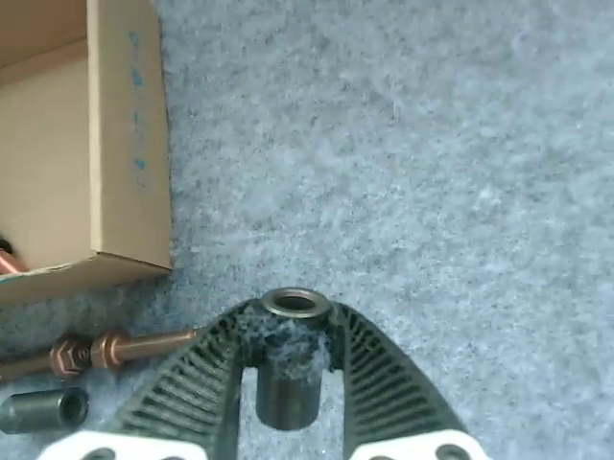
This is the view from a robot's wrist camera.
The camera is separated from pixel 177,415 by 8 centimeters.
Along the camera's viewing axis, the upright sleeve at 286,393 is 11 centimeters out.
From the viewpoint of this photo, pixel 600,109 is 17 centimeters away.
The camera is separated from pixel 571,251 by 16 centimeters.
